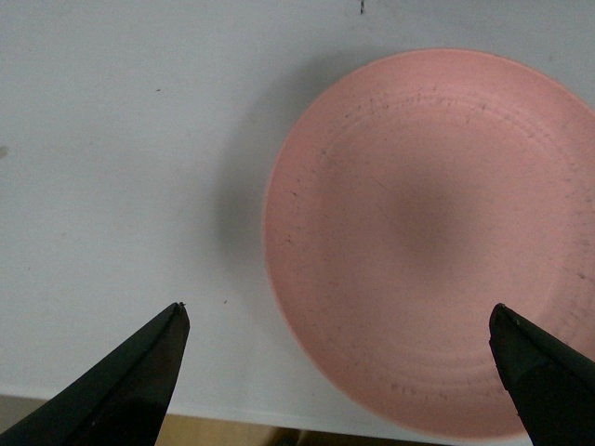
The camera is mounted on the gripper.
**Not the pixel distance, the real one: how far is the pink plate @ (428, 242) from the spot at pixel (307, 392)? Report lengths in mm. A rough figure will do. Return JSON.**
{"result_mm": 117}

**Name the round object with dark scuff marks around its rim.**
a pink plate

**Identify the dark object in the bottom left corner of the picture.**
a black gripper finger

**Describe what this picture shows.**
A scuffed pink plate sits on a white surface, with two black gripper fingers reaching in from the bottom corners.

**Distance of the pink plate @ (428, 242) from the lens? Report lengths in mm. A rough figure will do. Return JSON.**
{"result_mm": 232}

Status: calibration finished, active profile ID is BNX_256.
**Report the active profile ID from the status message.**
BNX_256

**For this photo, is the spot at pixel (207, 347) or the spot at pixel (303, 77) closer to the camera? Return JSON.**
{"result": "spot at pixel (207, 347)"}

